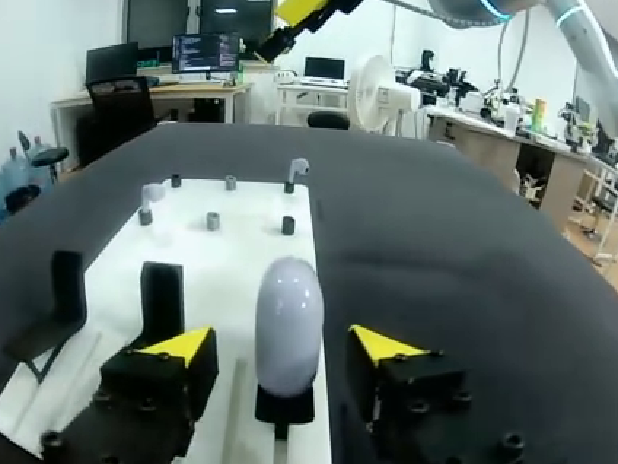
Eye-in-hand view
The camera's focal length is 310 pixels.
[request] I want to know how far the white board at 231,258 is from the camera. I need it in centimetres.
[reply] 20.6 centimetres
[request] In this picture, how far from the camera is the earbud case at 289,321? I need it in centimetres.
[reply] 9.2 centimetres
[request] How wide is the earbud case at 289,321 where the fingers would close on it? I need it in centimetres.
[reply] 2.2 centimetres
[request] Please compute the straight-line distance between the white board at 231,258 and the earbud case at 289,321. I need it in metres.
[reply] 0.120 metres
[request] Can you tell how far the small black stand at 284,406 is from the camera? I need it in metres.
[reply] 0.091 metres
